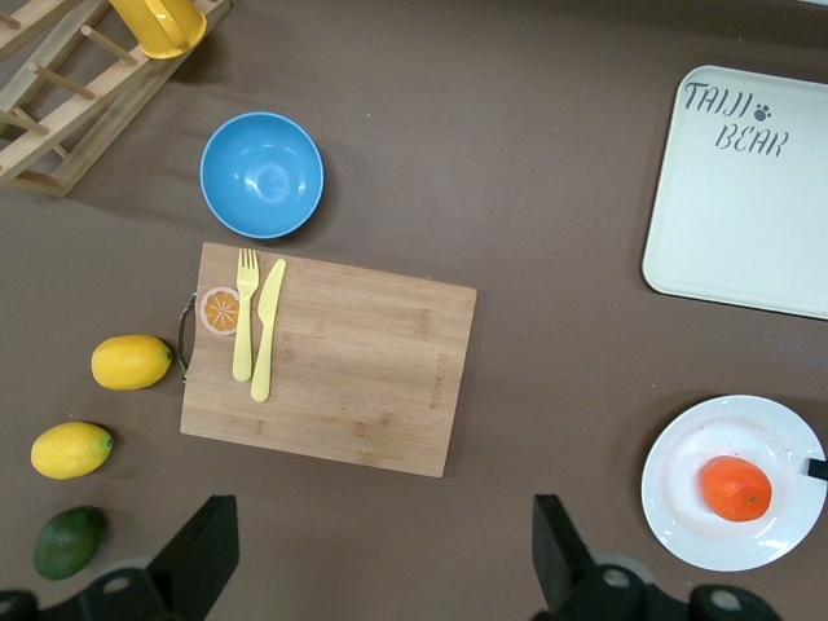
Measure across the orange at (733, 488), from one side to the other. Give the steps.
Actual span ≈ 7.3 cm
Opposite edges: (720, 516), (747, 462)
Span in pixels = √((747 - 720)² + (516 - 462)²) = 60 px
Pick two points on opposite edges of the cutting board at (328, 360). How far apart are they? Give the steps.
Actual span ≈ 32.5 cm
Opposite edges: (194, 337), (459, 383)
Span in pixels = √((459 - 194)² + (383 - 337)²) = 269 px
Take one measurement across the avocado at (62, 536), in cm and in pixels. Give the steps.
Actual span ≈ 6.7 cm
Opposite edges: (46, 523), (90, 559)
Span in pixels = √((90 - 46)² + (559 - 523)²) = 57 px
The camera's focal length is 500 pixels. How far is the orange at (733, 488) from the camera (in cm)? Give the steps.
Distance from the camera = focal length · actual span / span in pixels = 500 · 7.3 / 60 = 60.8 cm
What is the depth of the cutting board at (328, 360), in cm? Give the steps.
Distance from the camera = focal length · actual span / span in pixels = 500 · 32.5 / 269 = 60.4 cm
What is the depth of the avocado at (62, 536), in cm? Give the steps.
Distance from the camera = focal length · actual span / span in pixels = 500 · 6.7 / 57 = 58.8 cm
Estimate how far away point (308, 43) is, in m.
0.583
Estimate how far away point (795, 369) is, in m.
0.619
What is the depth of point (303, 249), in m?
0.606
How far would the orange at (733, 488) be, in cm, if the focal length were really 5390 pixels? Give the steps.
Distance from the camera = focal length · actual span / span in pixels = 5390 · 7.3 / 60 = 655.8 cm
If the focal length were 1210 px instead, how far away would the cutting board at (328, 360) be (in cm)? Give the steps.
Distance from the camera = focal length · actual span / span in pixels = 1210 · 32.5 / 269 = 146.2 cm
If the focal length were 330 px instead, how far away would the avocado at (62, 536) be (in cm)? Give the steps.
Distance from the camera = focal length · actual span / span in pixels = 330 · 6.7 / 57 = 38.8 cm
